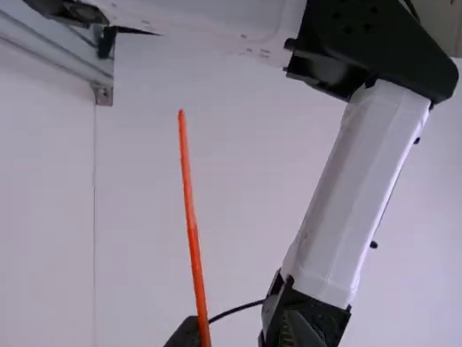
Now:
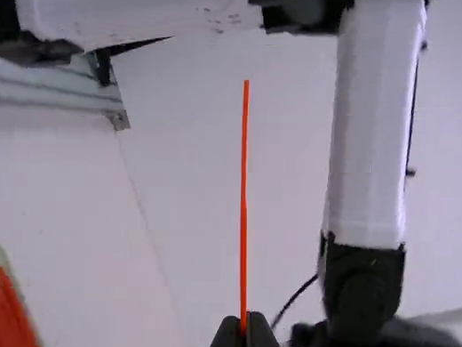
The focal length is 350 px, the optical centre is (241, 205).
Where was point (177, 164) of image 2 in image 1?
[146, 158]
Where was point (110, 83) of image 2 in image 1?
[108, 57]
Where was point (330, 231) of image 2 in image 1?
[291, 276]
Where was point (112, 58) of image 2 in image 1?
[118, 34]
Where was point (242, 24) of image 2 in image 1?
[269, 60]
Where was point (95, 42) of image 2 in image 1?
[125, 21]
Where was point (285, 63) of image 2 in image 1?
[280, 102]
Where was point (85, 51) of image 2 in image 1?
[110, 24]
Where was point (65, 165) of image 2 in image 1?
[33, 121]
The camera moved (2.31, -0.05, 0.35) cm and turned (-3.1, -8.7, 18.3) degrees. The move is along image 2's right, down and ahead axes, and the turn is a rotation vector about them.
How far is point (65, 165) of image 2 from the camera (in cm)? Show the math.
Match in image 1: (33, 121)
Lens distortion: small
Corrected for the turn = (33, 121) rotated by (3.1, 8.7, -18.3) degrees = (80, 166)
Parallax in x = 80 − 65 = 15 px
Pixels from centre = 80 − 241 = -161 px
Depth = (focal length × move right − pixels from centre × move ahead) / parallax = (350 × 2.31 − (-161) × 0.35) / 15 = (808.5 − (-56.35)) / 15 = 864.85 / 15 = 57.7 cm
